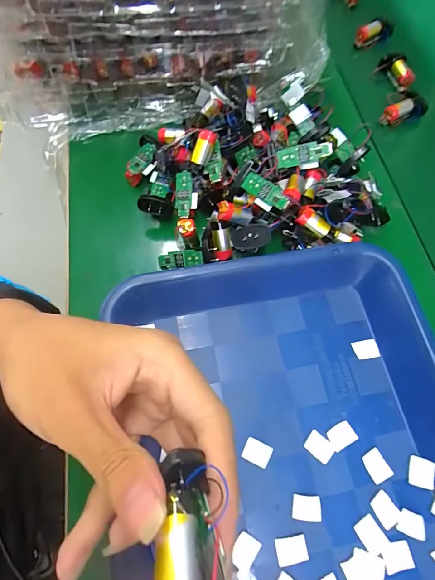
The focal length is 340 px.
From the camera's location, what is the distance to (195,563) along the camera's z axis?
110 millimetres

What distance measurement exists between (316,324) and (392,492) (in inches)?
5.26

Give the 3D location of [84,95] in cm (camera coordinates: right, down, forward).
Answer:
(-13.8, -20.3, 35.9)

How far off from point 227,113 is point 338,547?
1.151 ft

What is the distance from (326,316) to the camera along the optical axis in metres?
0.304

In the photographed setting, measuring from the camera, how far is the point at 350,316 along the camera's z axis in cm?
30.4

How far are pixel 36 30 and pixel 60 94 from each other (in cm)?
7.2

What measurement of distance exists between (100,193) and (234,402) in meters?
0.364

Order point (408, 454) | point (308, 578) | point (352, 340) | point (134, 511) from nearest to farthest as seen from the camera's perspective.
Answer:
point (134, 511) → point (308, 578) → point (408, 454) → point (352, 340)

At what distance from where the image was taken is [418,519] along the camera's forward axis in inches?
9.57

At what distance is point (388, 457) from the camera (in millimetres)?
260

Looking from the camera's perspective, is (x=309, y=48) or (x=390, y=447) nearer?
(x=390, y=447)

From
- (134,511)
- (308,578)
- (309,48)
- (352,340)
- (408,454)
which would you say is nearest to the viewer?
(134,511)

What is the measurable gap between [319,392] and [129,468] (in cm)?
18.9

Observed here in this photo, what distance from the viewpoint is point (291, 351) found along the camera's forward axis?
289 millimetres

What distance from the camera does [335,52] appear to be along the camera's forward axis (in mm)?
478

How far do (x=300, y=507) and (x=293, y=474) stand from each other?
21mm

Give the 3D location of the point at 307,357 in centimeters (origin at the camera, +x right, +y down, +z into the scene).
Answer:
(7.6, 5.6, 28.8)

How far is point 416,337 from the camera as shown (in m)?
0.273

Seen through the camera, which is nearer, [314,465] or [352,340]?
[314,465]

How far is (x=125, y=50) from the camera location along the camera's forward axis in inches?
12.97

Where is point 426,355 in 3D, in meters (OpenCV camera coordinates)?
(0.160, 0.050, 0.265)

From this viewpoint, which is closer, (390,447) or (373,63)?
(390,447)
